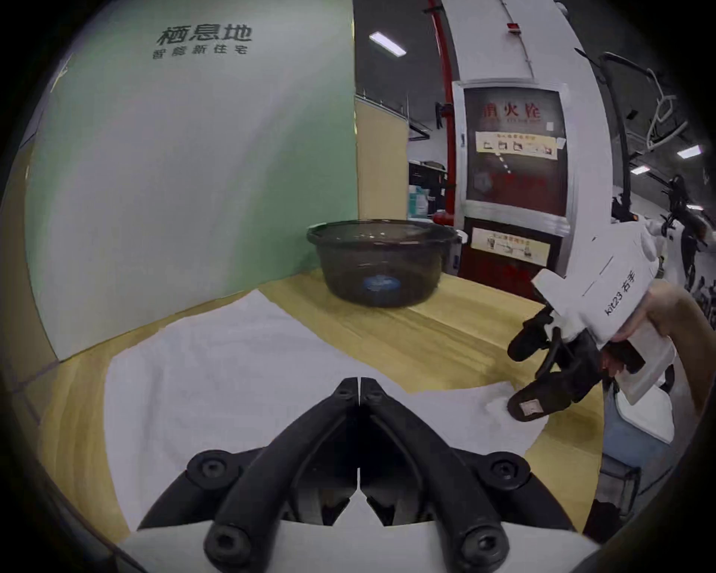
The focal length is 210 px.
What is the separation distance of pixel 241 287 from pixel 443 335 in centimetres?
52.1

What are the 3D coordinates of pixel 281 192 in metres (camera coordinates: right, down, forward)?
(-0.221, -0.274, 0.548)

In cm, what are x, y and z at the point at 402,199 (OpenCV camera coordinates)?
(21.9, -44.4, 99.2)

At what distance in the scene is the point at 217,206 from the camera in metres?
0.44

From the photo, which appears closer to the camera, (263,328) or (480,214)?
(263,328)

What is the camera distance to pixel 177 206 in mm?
365

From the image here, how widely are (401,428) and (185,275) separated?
58.3 centimetres

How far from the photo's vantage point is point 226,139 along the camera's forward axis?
1.285 feet

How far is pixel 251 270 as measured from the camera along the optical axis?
0.55 meters

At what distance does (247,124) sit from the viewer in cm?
41.1

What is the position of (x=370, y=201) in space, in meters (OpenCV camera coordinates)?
(0.047, -0.349, 0.815)

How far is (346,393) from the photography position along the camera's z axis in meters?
0.09

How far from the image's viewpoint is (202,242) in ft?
1.44

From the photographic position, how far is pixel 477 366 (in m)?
0.27

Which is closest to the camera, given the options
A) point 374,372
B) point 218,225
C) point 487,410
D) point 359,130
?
point 487,410

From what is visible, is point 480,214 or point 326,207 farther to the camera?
point 480,214

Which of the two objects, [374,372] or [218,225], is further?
[218,225]

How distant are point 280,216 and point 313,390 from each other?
49.5cm

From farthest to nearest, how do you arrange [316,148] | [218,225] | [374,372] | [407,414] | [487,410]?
1. [316,148]
2. [218,225]
3. [374,372]
4. [487,410]
5. [407,414]

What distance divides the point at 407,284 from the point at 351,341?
16.1cm

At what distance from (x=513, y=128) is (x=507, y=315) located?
1025 millimetres

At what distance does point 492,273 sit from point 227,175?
128.9cm

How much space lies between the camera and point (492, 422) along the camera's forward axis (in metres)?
0.18
